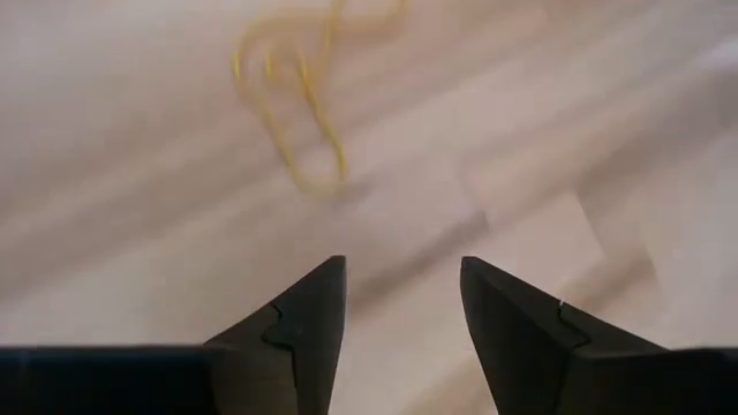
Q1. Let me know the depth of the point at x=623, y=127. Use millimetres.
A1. 194 millimetres.

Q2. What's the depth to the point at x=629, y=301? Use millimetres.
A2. 192 millimetres.

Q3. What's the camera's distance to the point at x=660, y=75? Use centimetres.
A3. 20.2 centimetres.

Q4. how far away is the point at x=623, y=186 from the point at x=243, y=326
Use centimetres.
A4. 20.2 centimetres.

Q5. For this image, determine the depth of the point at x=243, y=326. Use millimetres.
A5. 66 millimetres.

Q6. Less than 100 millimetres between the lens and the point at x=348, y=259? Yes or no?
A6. No.

